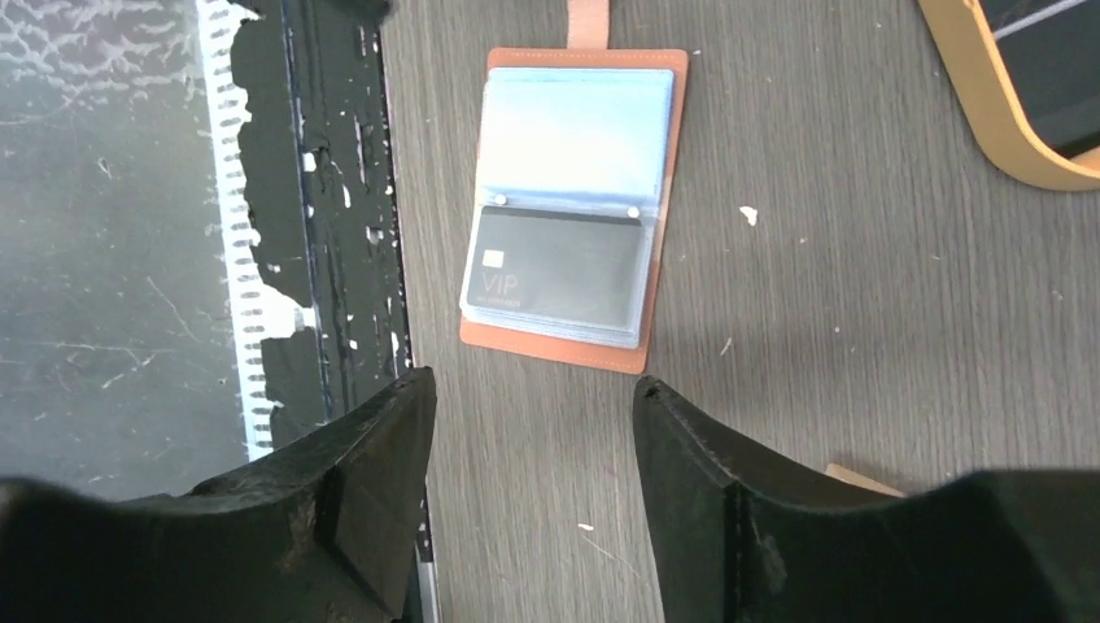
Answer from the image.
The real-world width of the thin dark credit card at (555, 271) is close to 5 cm.
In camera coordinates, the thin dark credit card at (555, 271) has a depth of 28 cm.
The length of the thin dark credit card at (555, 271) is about 9 cm.
